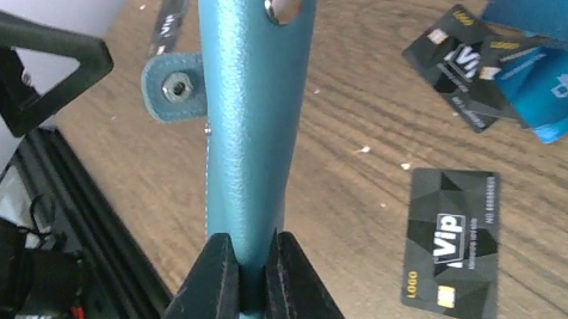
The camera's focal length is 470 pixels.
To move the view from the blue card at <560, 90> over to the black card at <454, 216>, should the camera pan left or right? left
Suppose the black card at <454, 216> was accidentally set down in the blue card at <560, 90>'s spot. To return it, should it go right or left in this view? left
